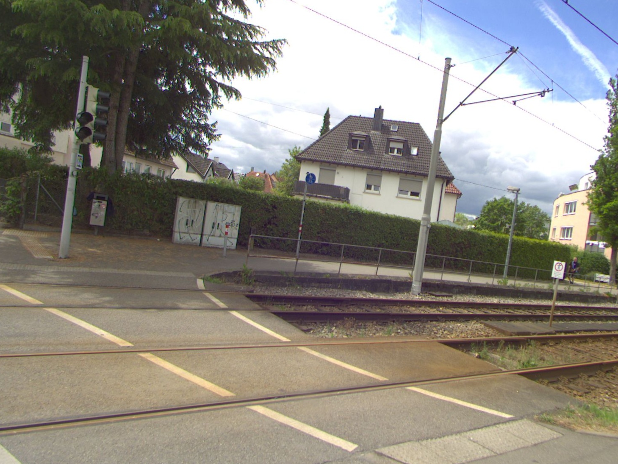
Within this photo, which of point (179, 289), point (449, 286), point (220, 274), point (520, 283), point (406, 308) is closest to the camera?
point (179, 289)

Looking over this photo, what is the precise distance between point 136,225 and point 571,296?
61.2ft

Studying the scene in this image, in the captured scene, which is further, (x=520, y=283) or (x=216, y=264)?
(x=520, y=283)

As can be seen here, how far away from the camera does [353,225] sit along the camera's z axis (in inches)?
652

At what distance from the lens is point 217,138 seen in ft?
48.7

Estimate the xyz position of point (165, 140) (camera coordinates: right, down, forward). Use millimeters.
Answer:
(-4914, -3037, 15008)

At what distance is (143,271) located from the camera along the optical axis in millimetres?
9205

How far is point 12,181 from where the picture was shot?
11.8m

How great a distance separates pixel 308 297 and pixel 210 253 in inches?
144

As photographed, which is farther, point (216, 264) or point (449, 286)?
point (449, 286)

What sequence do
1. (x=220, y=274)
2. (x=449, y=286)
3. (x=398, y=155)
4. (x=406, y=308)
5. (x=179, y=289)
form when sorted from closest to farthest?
(x=179, y=289) < (x=220, y=274) < (x=406, y=308) < (x=449, y=286) < (x=398, y=155)

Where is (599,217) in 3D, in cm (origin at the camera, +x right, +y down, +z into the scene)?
(2360, -116, 3201)

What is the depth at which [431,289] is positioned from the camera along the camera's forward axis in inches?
552

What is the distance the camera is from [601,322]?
13.3m

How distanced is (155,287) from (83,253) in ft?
10.5

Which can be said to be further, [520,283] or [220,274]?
[520,283]

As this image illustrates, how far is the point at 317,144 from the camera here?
111 feet

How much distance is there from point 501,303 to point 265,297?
9669 mm

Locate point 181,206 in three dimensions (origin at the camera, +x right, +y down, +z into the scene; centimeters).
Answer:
(-384, -75, 1313)

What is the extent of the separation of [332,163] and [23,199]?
2274 cm

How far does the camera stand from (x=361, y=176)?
105 feet

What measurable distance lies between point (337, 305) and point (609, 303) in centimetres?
1854

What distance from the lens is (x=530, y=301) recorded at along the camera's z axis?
1642 cm
